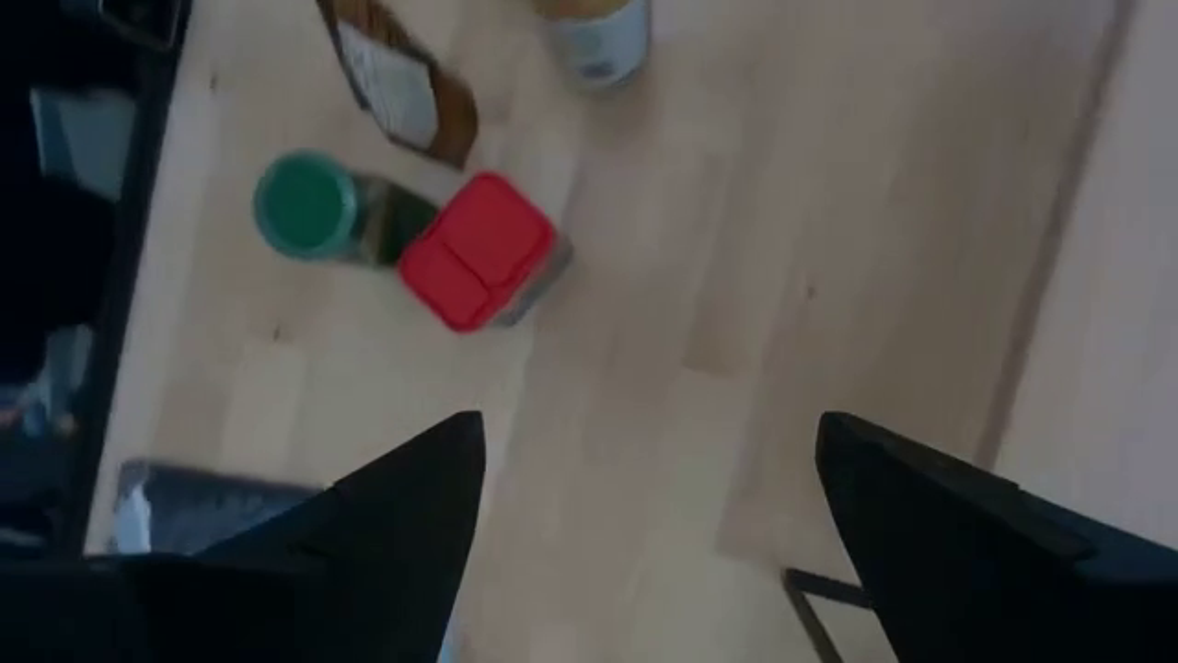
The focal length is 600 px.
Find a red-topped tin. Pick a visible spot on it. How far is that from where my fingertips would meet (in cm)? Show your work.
Where the fingertips would meet: pixel (650, 436), depth: about 10.9 cm
Red-topped tin: pixel (475, 249), depth: about 26.2 cm
Forward = object depth - fingertip depth = 26.2 - 10.9 = 15.3 cm
Right of the fingertips: about -6.2 cm
Down from the fingertips: about -5.6 cm
Total distance = sqrt(forward^2 + right^2 + down^2) = sqrt(15.3^2 + (-6.2)^2 + (-5.6)^2) = 17.4 cm
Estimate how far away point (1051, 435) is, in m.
0.32
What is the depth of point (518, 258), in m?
0.26
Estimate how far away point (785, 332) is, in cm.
33.2
